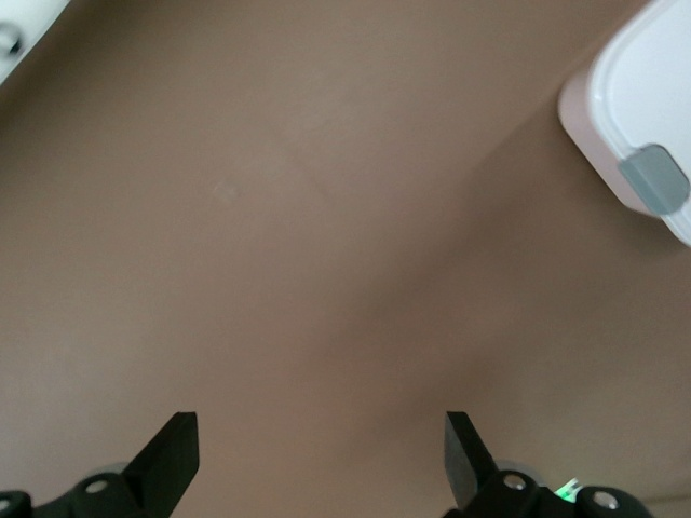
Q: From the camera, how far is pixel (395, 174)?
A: 51.5 cm
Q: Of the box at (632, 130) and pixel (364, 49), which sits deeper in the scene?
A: pixel (364, 49)
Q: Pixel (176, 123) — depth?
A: 51.1 cm
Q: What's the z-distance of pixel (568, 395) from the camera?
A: 58.3 cm
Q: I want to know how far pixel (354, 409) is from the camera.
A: 60.2 cm
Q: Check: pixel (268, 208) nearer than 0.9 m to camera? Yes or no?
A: yes
